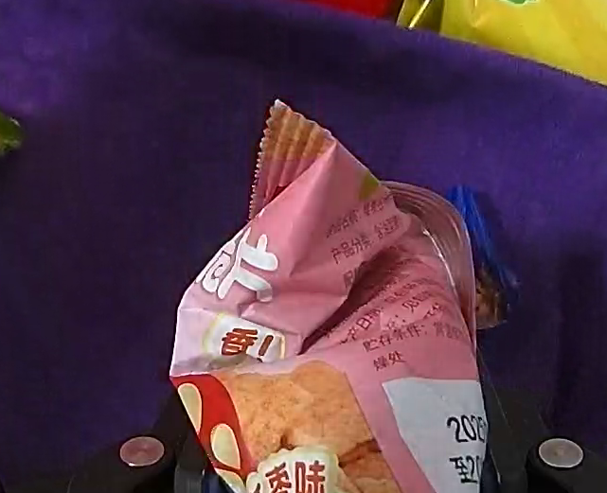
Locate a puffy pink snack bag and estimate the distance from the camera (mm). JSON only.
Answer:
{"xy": [341, 383], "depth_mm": 74}

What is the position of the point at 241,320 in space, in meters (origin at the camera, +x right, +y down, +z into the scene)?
(-0.009, 0.011, 0.087)

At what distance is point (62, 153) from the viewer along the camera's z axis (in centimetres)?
22.0

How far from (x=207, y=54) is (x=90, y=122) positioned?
0.186 feet

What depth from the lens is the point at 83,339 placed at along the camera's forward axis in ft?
0.61

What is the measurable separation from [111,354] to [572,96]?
189mm

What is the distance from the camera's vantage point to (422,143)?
214 mm

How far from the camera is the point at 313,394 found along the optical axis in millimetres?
75

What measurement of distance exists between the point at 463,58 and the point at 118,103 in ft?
0.46

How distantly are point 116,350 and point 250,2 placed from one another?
139mm

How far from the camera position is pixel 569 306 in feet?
0.60

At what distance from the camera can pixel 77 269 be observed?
199 mm

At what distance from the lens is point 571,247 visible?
0.19 meters

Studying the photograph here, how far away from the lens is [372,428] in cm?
7.1

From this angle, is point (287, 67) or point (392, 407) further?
point (287, 67)

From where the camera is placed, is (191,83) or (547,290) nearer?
(547,290)

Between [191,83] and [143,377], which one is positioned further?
[191,83]

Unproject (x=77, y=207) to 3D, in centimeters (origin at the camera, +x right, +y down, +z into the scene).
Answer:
(-8.6, -1.3, 20.9)

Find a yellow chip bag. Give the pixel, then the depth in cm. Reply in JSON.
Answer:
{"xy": [559, 5], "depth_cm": 20.8}
